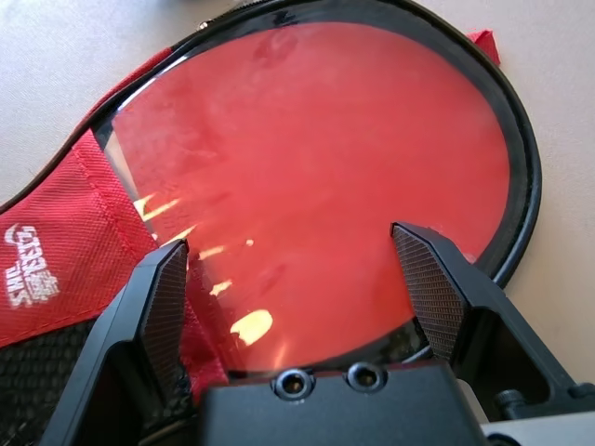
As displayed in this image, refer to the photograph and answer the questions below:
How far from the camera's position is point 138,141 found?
0.474 ft

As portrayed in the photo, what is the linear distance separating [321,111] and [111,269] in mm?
102

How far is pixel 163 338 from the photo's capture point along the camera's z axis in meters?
0.09

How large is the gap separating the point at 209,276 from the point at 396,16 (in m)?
0.14

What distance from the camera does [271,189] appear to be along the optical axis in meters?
0.13

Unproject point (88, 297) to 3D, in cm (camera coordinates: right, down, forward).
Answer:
(-7.9, 2.9, 14.1)

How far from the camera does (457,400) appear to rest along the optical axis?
0.06 metres

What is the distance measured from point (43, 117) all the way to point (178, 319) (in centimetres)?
15.5

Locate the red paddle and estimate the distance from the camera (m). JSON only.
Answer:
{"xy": [316, 167], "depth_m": 0.136}

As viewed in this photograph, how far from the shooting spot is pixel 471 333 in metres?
0.08

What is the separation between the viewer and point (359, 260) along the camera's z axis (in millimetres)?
124

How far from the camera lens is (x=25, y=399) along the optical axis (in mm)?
135

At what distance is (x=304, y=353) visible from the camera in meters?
0.12

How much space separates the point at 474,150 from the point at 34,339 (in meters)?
0.18

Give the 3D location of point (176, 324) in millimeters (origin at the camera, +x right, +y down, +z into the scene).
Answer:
(-31, 28, 99)
